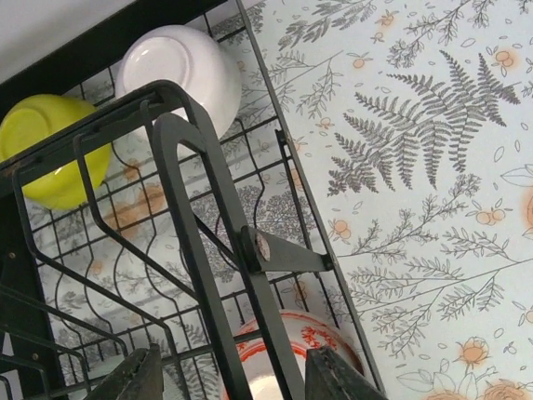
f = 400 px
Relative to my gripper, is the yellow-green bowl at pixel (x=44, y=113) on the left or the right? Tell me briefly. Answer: Confirmed: left.
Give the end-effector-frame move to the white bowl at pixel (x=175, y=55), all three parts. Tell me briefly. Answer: Looks like 45 mm left, 57 mm up and 270 mm forward.
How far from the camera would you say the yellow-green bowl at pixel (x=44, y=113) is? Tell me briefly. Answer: The depth is 352 mm.
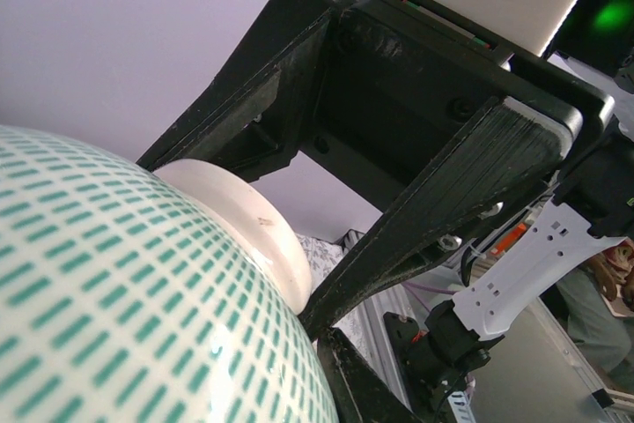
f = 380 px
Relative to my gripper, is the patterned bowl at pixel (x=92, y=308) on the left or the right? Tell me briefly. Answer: Confirmed: left.
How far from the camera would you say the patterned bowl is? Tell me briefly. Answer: The depth is 46 mm.
